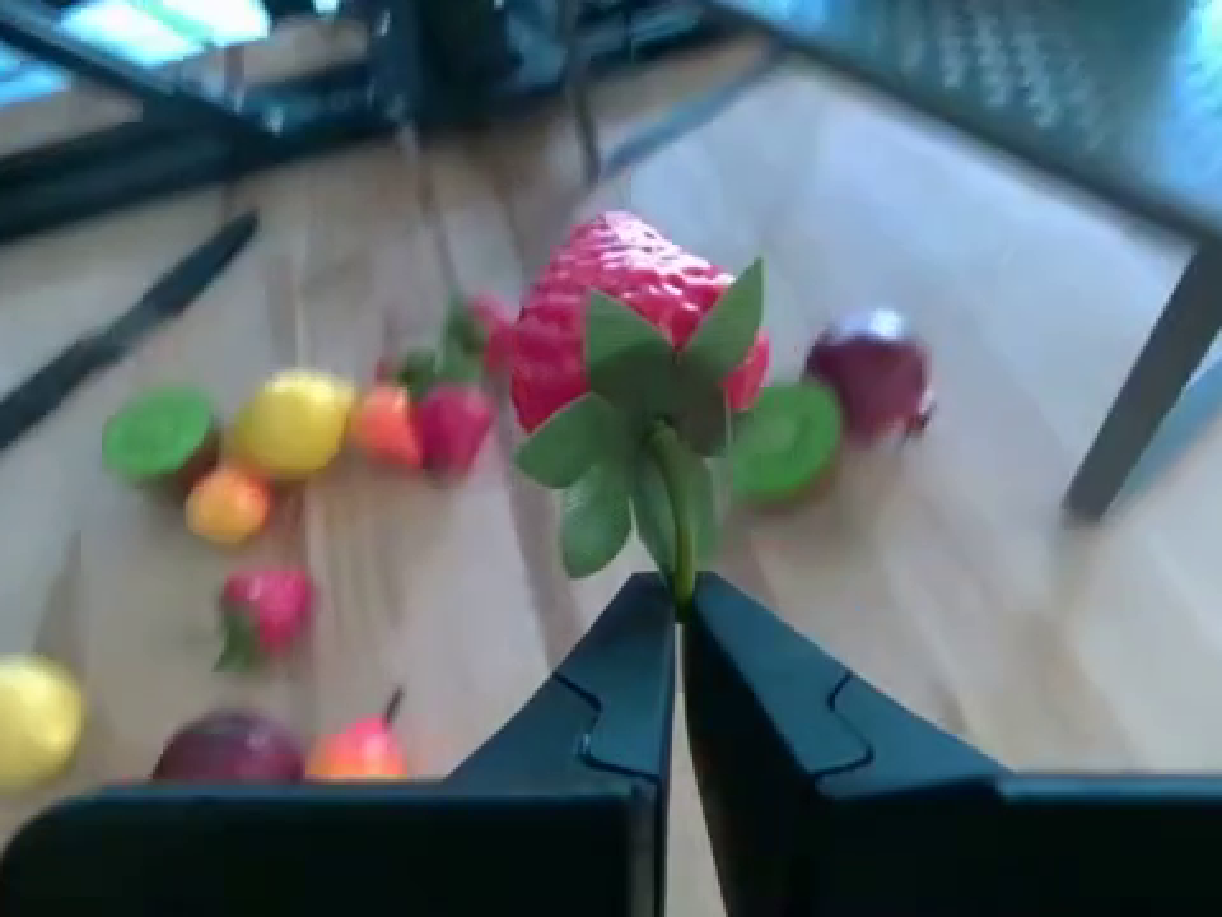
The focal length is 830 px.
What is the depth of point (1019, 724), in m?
0.270
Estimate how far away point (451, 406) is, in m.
0.347
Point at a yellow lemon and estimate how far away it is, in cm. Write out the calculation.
Pixel: (11, 711)
Opposite edges: (8, 655), (8, 790)
Size in pixels = 790 - 655 = 135 px
Real size ≈ 4.6 cm
Depth = focal length × real size / size in pixels = 830 × 4.6 / 135 = 28.3 cm
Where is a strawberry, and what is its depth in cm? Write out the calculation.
Pixel: (266, 602)
Opposite edges: (264, 569), (264, 658)
Size in pixels = 658 - 569 = 89 px
Real size ≈ 3.5 cm
Depth = focal length × real size / size in pixels = 830 × 3.5 / 89 = 32.6 cm
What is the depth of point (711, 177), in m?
0.451
